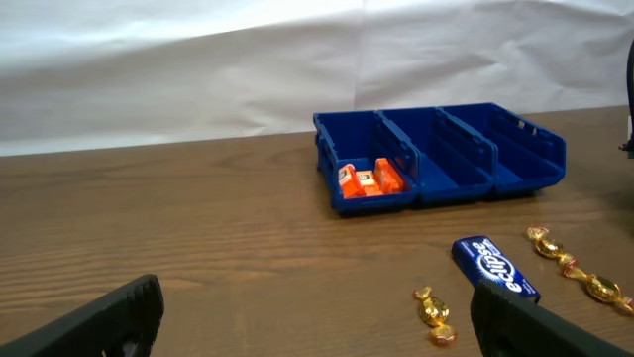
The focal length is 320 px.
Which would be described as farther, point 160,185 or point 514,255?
point 160,185

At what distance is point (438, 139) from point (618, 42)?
507 millimetres

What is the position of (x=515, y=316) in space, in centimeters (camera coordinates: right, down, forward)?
(4.7, 3.1, 7.2)

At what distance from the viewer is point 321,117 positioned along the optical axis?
0.478 metres

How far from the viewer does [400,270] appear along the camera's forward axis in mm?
326

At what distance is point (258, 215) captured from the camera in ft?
1.330

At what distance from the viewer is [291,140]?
0.601 m

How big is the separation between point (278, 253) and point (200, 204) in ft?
0.476

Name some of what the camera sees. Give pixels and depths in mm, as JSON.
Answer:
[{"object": "white backdrop", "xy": [199, 59], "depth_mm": 526}, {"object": "gold candy", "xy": [433, 312], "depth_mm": 273}, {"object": "tray", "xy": [535, 159], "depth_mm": 430}]

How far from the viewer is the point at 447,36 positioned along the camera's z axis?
576 mm

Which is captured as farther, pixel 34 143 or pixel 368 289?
pixel 34 143

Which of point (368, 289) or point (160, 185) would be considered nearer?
point (368, 289)

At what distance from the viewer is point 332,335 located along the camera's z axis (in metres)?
0.266

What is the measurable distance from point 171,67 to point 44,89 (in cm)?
20.6

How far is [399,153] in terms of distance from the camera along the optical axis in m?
0.406

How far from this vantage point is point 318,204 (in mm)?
425

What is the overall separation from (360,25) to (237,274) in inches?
17.50

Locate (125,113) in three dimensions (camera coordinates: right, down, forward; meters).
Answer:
(-0.320, -0.114, 0.552)
